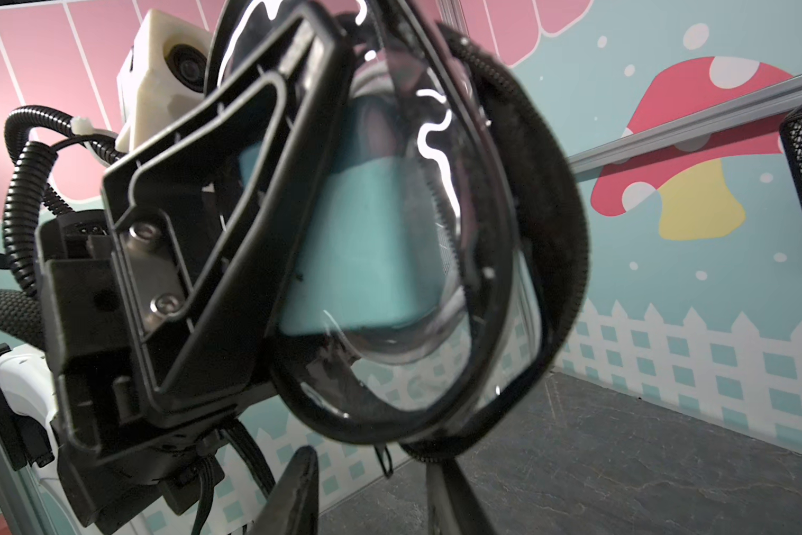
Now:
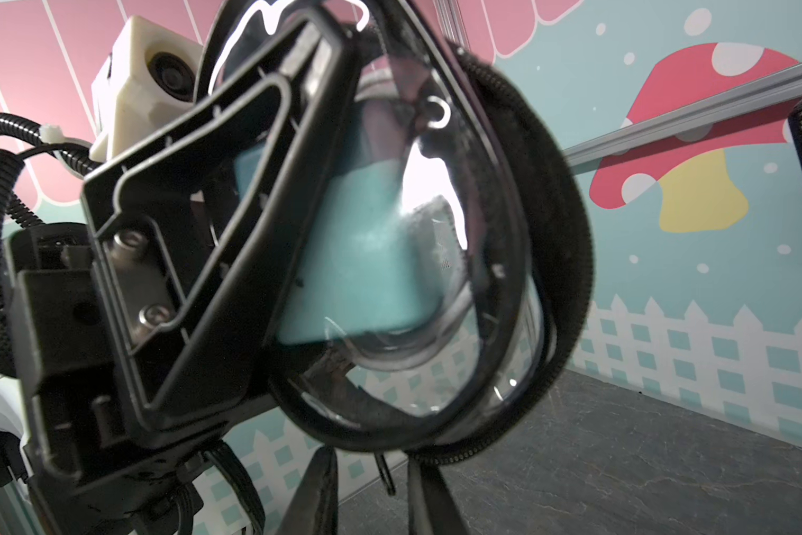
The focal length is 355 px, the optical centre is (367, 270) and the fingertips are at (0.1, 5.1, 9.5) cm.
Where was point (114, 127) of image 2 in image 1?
[135, 120]
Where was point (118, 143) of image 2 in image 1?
[138, 135]
